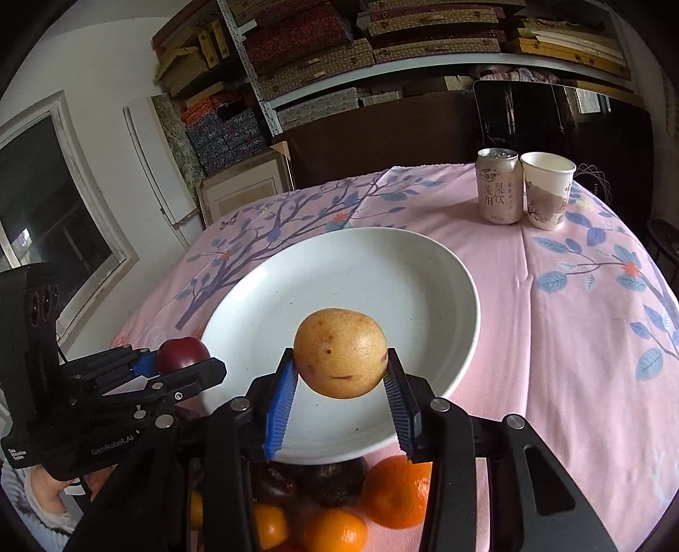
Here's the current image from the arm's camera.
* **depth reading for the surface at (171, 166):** 1162mm
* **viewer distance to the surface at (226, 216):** 676mm
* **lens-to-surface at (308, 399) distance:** 190mm
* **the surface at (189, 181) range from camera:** 1300mm
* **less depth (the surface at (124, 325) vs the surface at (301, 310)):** the surface at (301, 310)
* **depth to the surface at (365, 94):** 937mm
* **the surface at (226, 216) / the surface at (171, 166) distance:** 966mm
